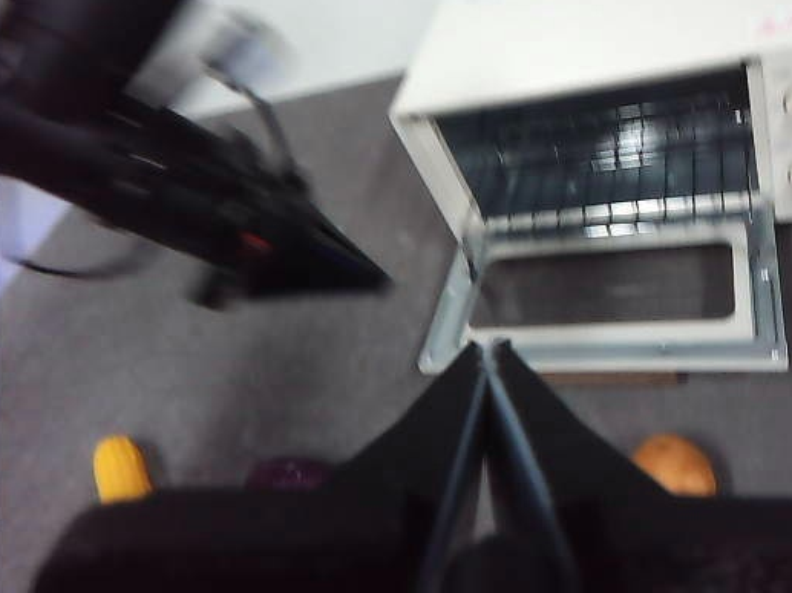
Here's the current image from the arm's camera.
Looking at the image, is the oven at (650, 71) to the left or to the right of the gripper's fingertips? right
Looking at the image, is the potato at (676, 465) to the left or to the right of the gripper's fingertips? right
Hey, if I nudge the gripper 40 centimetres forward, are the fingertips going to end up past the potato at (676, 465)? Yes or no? yes
